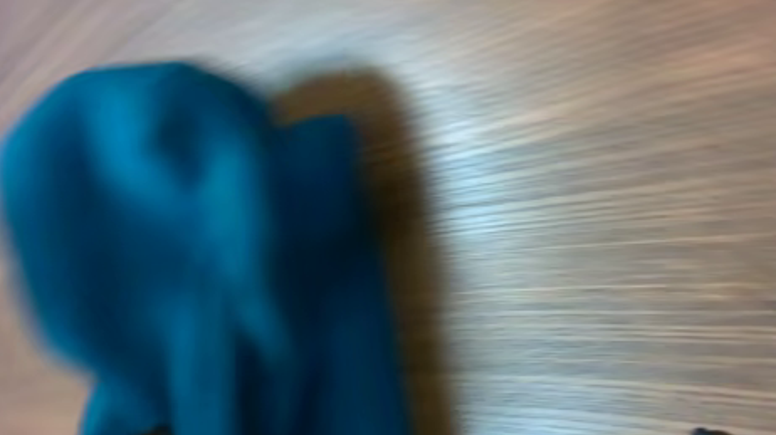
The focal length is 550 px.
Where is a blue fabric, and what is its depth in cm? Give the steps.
Pixel: (187, 215)
Edge pixels: (55, 347), (384, 289)
Size in the image = √((384 − 55)² + (347 − 289)²) = 334 px
True size ≈ 12.5 cm
Distance = focal length × true size / size in the image = 550 × 12.5 / 334 = 20.6 cm
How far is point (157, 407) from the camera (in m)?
0.205
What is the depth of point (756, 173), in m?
0.152
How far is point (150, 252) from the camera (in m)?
0.199
